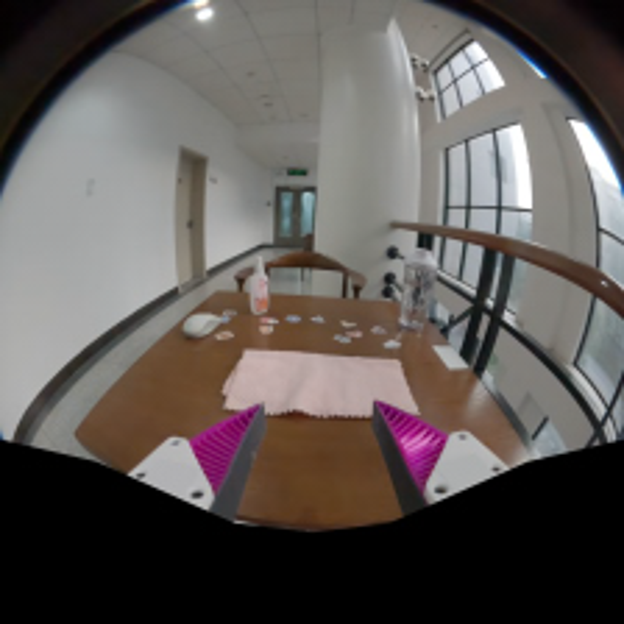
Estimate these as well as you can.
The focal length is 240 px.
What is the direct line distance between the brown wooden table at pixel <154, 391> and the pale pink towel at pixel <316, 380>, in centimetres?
Estimated: 27.3 centimetres.
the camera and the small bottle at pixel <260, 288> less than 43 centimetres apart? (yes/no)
No
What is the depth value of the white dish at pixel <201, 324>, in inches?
It's 19.5 inches away.
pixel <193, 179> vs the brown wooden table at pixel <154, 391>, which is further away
Pixel <193, 179> is the more distant one.
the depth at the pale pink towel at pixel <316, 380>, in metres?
Approximately 0.388 metres.
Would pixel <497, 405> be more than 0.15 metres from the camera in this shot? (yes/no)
Yes
